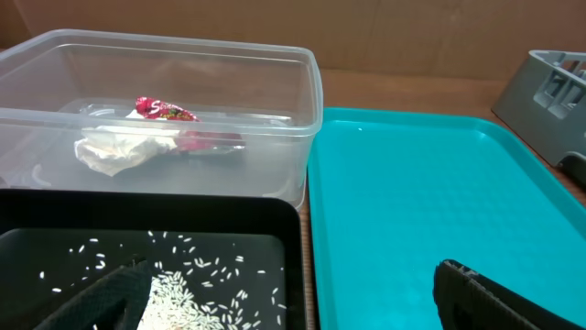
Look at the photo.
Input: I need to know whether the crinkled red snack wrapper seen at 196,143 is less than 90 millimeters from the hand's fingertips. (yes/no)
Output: No.
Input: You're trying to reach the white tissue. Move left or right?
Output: Left.
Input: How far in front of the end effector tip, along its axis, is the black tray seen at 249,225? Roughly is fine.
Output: 148 millimeters.
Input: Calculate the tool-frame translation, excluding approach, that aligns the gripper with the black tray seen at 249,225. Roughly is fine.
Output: 40 millimeters left, 95 millimeters down.
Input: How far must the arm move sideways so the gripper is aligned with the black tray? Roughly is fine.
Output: 40 millimeters left.
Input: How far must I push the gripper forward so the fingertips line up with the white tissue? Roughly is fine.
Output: 173 millimeters.
